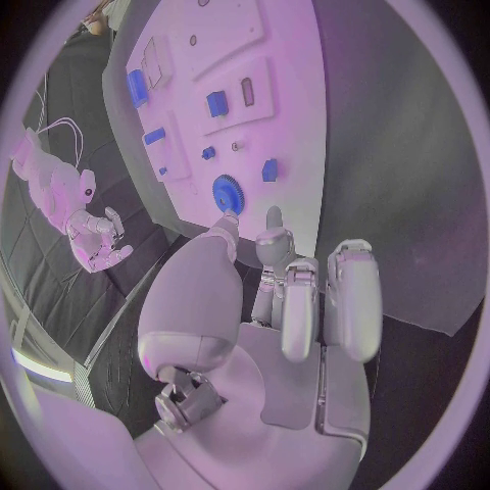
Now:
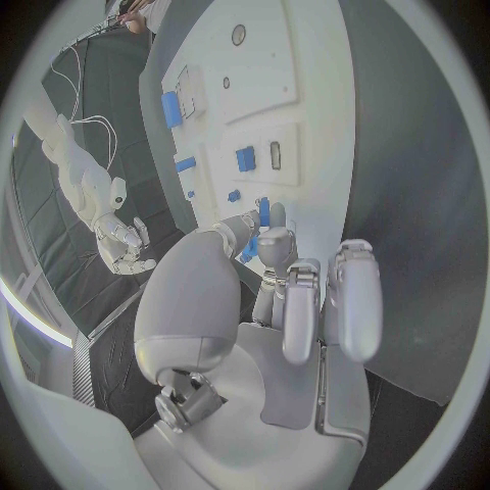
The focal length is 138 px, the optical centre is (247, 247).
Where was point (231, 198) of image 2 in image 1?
[205, 155]
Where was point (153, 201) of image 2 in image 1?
[127, 203]
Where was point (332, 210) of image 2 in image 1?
[311, 132]
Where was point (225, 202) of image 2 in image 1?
[199, 163]
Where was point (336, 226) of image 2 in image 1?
[317, 147]
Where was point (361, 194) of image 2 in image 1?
[337, 110]
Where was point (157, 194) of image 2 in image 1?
[130, 195]
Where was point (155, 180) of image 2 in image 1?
[126, 180]
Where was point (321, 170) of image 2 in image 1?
[294, 95]
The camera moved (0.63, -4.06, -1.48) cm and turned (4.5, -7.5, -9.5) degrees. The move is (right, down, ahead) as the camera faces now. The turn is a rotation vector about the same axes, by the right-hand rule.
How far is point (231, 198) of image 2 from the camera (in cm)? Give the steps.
Same point in image 1: (205, 155)
Lens distortion: too large to triangulate
Estimated depth ≈ 21.3 cm
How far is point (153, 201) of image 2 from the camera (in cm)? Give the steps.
Same point in image 1: (127, 203)
Lens distortion: too large to triangulate
Estimated depth ≈ 95.5 cm
